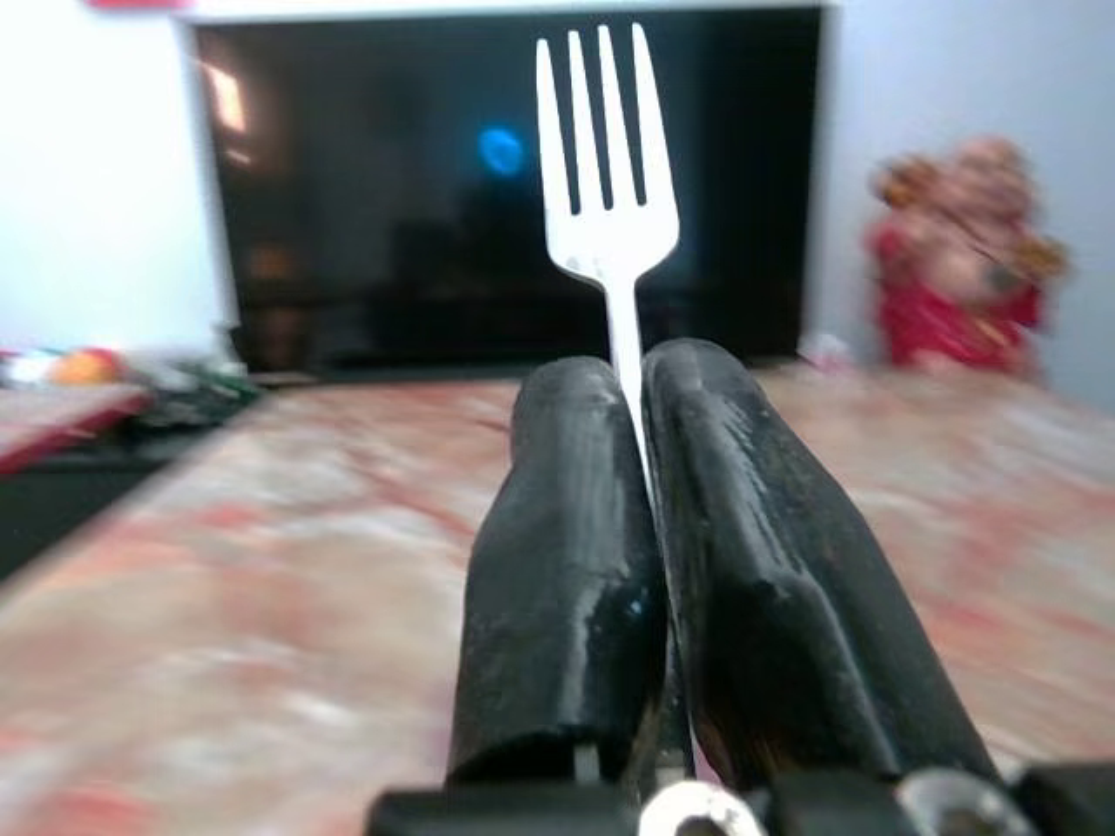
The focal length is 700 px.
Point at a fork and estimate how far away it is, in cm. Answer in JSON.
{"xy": [605, 248], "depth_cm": 11.6}
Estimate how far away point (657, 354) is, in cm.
9.8
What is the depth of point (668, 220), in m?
0.117
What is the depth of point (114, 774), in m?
0.295
